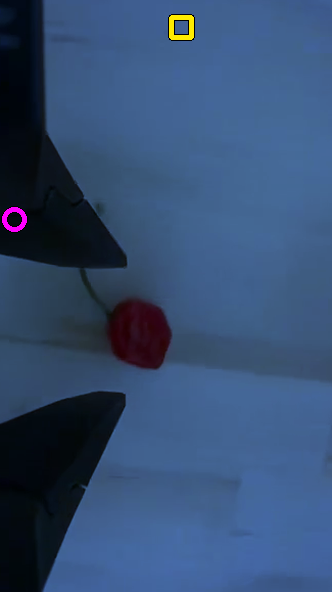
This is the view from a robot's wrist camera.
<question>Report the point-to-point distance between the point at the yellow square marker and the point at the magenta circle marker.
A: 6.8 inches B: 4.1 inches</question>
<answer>B</answer>
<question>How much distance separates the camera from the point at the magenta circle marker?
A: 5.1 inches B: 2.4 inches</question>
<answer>B</answer>
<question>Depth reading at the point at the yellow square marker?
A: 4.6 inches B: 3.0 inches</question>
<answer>A</answer>
